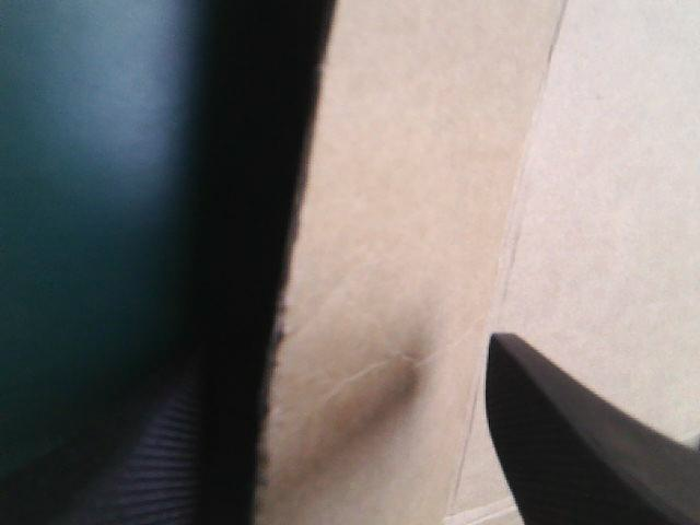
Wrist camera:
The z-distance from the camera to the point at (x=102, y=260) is 11.2 cm.
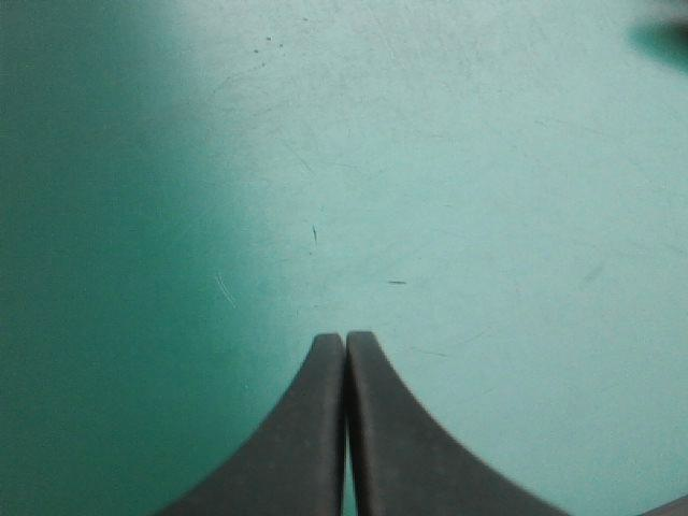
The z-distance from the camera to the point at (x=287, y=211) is 28.7 cm.
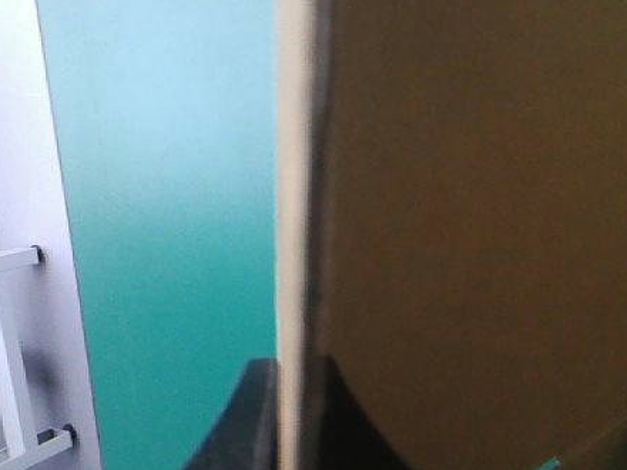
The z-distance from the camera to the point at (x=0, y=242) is 205.4 cm.
